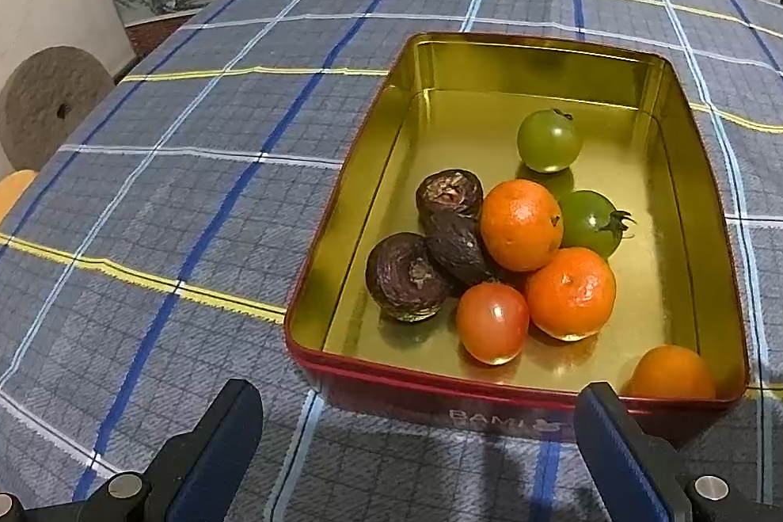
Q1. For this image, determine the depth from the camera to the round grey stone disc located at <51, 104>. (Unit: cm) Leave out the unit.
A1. 116

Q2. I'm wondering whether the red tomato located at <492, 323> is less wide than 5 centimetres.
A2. yes

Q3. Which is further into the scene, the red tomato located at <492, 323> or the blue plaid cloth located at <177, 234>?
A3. blue plaid cloth

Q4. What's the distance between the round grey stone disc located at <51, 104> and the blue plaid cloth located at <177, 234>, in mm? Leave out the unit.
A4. 1405

